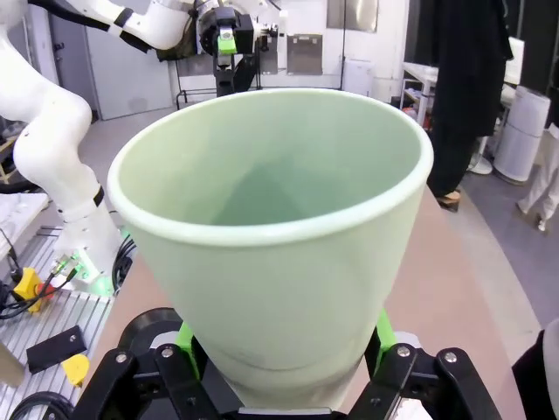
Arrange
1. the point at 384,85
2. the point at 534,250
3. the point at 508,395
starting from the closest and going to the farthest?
the point at 508,395
the point at 534,250
the point at 384,85

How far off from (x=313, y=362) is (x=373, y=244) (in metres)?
0.045

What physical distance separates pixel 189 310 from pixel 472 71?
6.287 feet

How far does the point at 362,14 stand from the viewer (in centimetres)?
302.7

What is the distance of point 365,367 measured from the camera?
36.0 centimetres

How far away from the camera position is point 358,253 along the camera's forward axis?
0.061 m

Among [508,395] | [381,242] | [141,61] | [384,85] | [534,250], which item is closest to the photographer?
[381,242]

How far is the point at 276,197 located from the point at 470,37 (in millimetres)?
1894

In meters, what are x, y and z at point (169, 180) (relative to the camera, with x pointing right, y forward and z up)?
(-0.037, 0.100, 0.013)

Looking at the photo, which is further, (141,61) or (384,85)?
(384,85)

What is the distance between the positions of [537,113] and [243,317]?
2.836 m

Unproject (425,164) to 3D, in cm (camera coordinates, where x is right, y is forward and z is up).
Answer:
(3.2, 6.6, 1.3)

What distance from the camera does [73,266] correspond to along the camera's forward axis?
0.609 metres

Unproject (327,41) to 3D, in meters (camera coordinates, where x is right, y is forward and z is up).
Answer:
(0.543, 3.257, 2.090)

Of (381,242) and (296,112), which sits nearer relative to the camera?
(381,242)

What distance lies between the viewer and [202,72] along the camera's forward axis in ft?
11.443

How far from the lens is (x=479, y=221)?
1.896 metres

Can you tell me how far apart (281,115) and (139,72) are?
13.291 feet

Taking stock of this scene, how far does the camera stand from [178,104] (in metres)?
3.629

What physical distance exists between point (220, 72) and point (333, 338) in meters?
0.465

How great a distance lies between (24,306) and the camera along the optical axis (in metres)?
0.529

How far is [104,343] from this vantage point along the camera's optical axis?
38.0 centimetres
